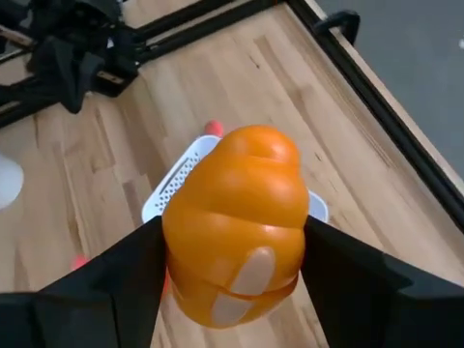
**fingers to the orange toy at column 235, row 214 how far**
about 2.8 centimetres

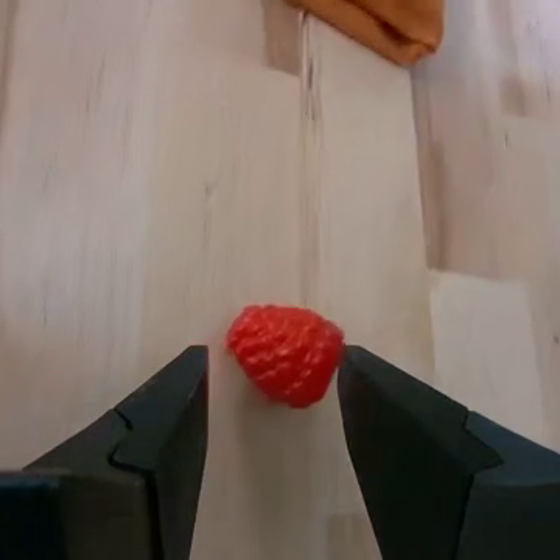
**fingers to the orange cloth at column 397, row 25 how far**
about 13.0 centimetres

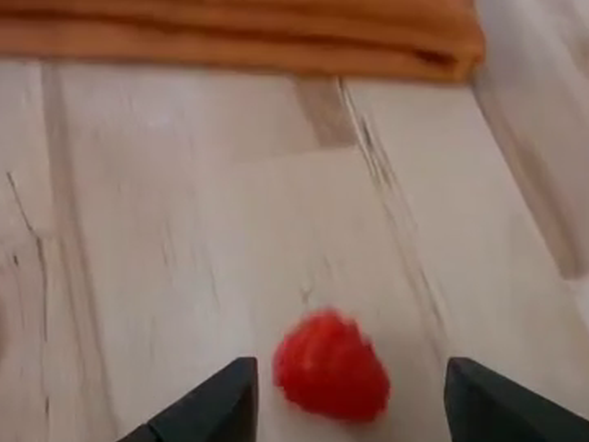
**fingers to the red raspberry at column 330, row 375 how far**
about 1.2 centimetres

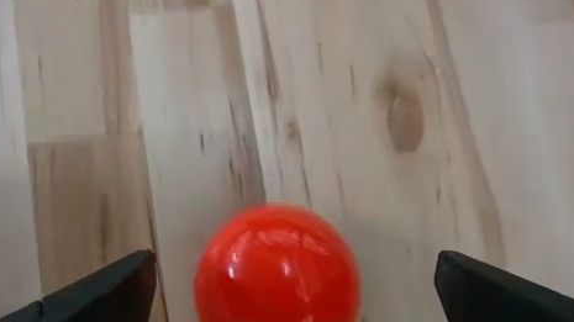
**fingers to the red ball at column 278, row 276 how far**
about 1.2 centimetres

